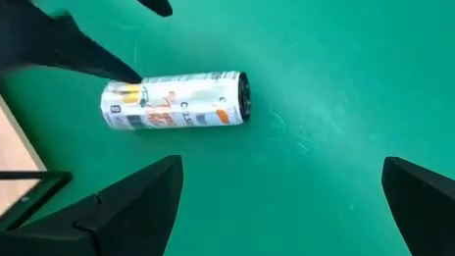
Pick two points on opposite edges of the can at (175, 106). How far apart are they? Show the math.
Physical size ≈ 5.3 cm
Edge pixels: (173, 76), (177, 127)
Size in pixels = sqrt((177 - 173)^2 + (127 - 76)^2) = 51 px
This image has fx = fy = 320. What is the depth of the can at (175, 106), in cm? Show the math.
Depth = focal length * physical size / size in pixels = 320 * 5.3 / 51 = 33.3 cm
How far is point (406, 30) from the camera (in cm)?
34.3
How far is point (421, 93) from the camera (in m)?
0.325
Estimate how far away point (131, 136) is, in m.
0.381
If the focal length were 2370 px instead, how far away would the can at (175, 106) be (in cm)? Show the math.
Depth = focal length * physical size / size in pixels = 2370 * 5.3 / 51 = 246.3 cm
